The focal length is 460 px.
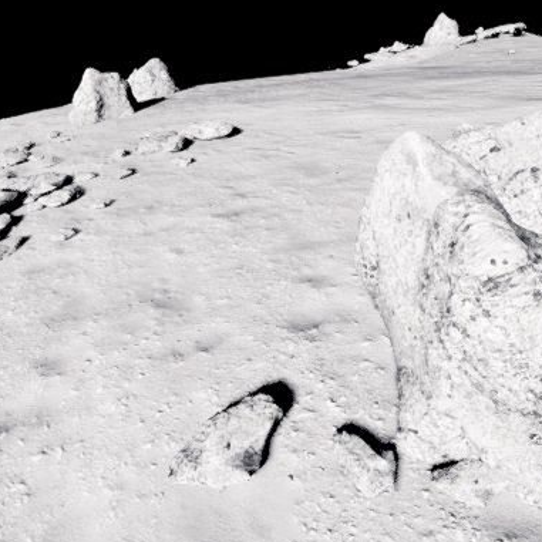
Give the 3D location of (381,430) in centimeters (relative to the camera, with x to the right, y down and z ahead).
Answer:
(113, 167, 477)

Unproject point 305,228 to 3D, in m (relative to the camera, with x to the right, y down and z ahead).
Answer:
(0.60, -0.78, 8.86)

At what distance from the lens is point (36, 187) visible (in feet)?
41.5

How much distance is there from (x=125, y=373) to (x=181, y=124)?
14.9m

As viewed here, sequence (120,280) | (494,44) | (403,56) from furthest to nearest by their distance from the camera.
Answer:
(403,56) > (494,44) > (120,280)

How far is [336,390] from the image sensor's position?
528 centimetres

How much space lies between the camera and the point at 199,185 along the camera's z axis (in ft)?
38.5

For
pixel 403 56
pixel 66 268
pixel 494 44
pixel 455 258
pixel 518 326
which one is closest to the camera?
pixel 518 326

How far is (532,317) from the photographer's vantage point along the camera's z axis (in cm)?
349

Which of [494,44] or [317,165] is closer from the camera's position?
[317,165]

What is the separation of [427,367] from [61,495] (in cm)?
392

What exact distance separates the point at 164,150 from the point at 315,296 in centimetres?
1028

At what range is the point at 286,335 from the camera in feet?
20.4

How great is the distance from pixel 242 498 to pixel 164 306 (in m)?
3.63

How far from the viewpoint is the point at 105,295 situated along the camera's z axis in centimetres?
764

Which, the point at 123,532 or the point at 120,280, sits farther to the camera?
the point at 120,280

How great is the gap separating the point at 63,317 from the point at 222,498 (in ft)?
14.5

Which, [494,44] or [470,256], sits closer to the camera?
[470,256]

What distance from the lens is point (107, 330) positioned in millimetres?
6731

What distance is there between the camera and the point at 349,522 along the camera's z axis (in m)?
3.98

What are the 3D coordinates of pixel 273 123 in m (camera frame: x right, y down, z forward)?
(0.00, -5.14, 16.65)

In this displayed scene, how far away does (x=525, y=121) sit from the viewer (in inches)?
276

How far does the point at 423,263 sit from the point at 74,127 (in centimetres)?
2188
